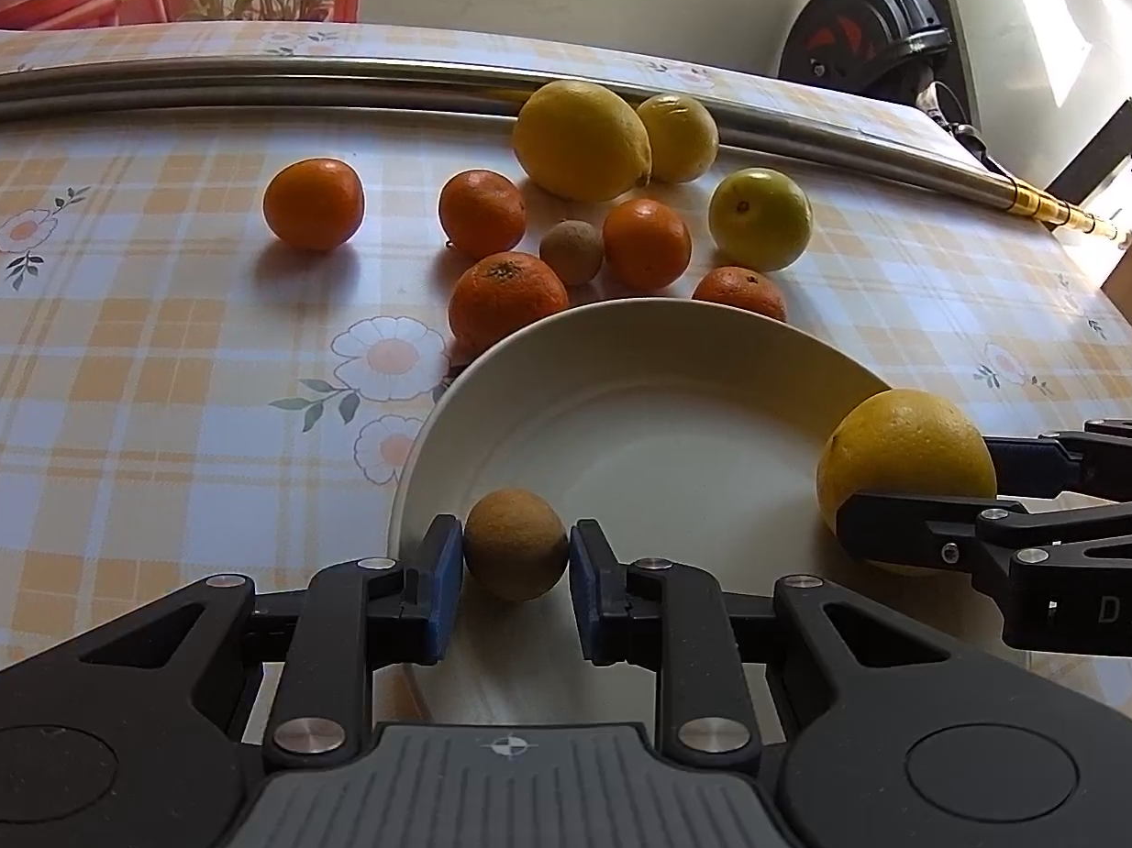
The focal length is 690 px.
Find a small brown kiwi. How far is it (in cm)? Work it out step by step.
Position in the image: (515, 543)
Opposite edges: (501, 488), (530, 600)
Apparent size = √((530 - 501)² + (600 - 488)²) = 116 px
True size ≈ 2.7 cm
Distance from the camera = focal length · true size / apparent size = 690 · 2.7 / 116 = 16.1 cm
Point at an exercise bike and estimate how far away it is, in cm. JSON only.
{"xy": [892, 18], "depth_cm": 100.3}
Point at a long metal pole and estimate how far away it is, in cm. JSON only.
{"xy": [248, 87], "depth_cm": 31.3}
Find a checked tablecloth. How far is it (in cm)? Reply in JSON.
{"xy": [65, 347], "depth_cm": 20.1}
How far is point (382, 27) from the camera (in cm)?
44.2
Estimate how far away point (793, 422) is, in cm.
22.5
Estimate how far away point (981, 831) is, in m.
0.04
